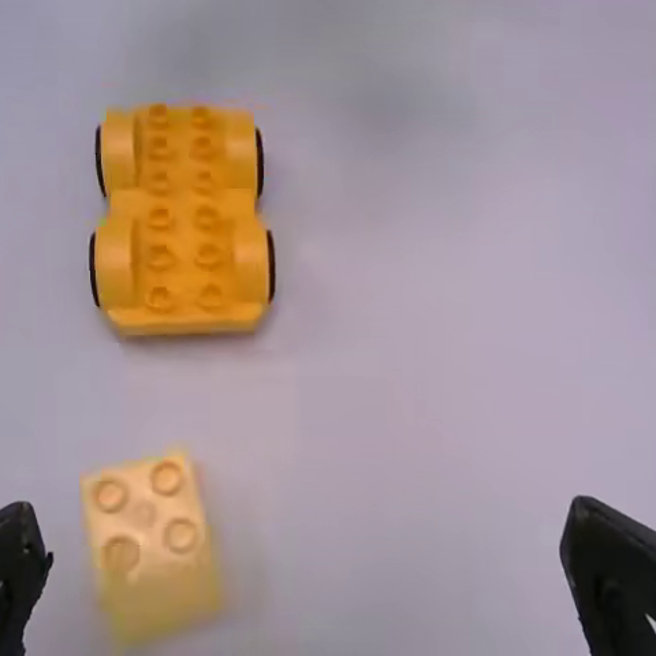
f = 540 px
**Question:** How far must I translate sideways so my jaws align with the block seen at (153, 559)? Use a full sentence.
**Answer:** The left/right gap between the gripper fingers and the block seen at (153, 559) measures 1.6 inches to the left.

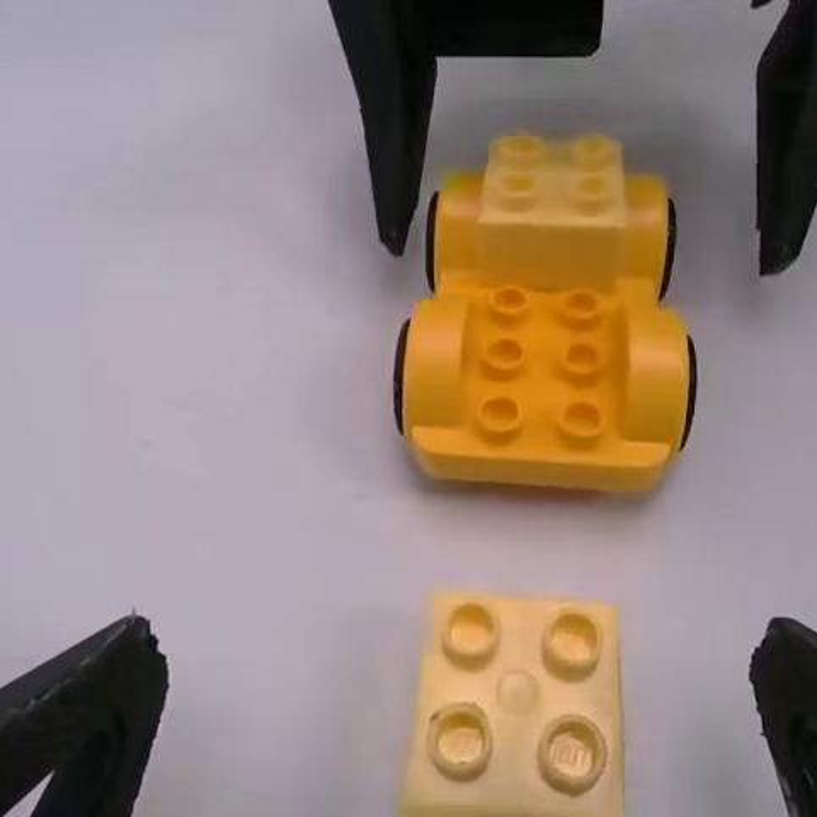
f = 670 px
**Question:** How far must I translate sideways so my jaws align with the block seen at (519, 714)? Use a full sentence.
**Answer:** The left/right gap between the gripper fingers and the block seen at (519, 714) measures 0.4 inches to the right.

